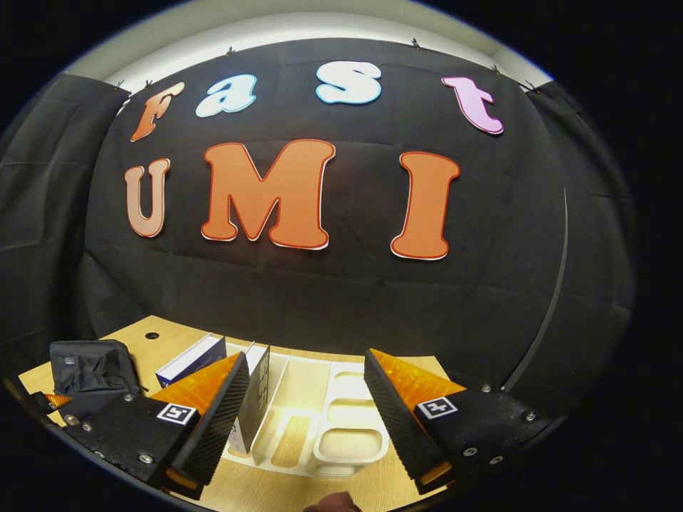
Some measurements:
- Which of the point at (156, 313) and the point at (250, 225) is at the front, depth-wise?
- That's the point at (250, 225).
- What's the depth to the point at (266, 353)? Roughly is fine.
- That's 32 cm.
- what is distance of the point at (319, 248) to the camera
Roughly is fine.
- Close to 56 cm.
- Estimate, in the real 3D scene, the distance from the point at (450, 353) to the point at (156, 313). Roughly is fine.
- Approximately 115 cm.
